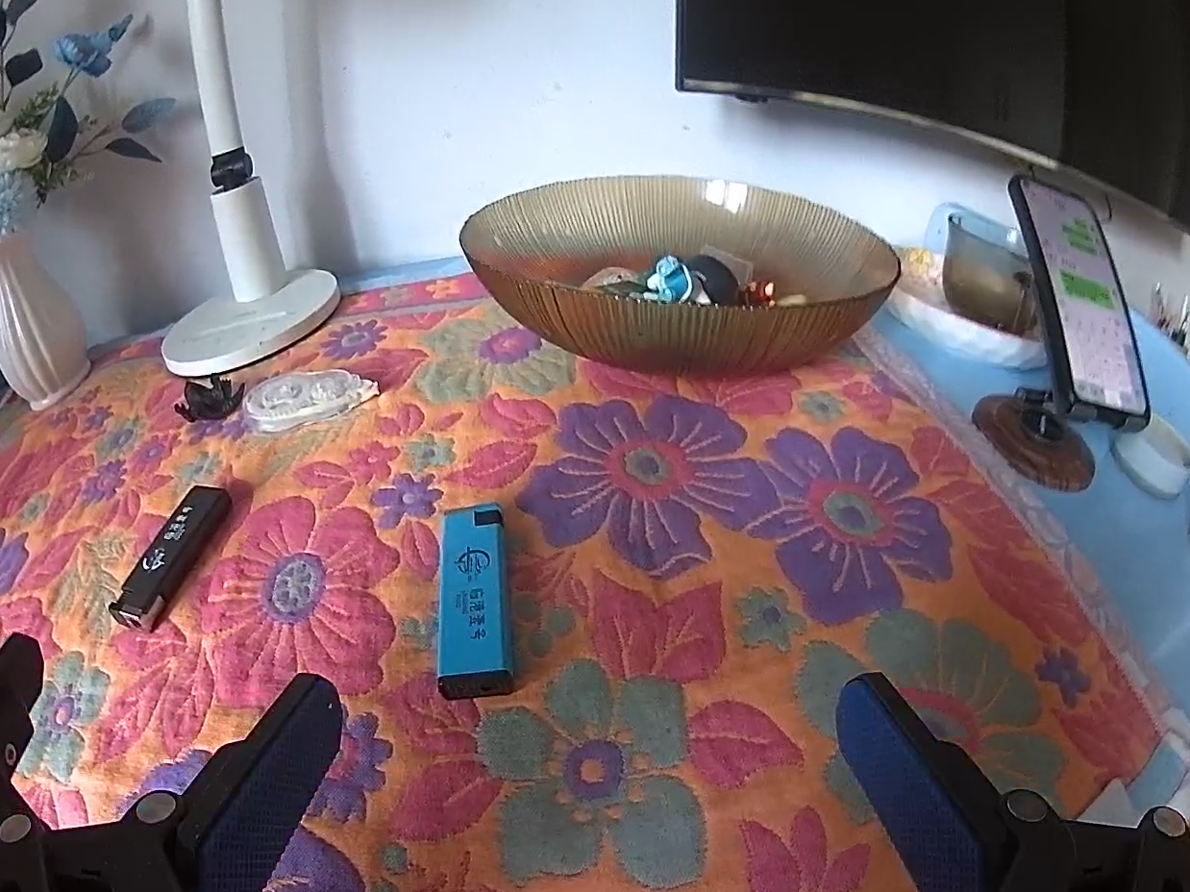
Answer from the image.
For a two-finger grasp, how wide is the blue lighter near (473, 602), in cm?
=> 2.5 centimeters, roughly.
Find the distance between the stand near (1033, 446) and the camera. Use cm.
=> Depth: 27.8 centimeters.
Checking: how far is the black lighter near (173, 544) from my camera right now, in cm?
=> It's 22.2 centimeters away.
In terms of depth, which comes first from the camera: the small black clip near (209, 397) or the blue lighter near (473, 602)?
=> The blue lighter is nearer.
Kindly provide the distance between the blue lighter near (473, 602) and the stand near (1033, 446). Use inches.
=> My estimate is 12.7 inches.
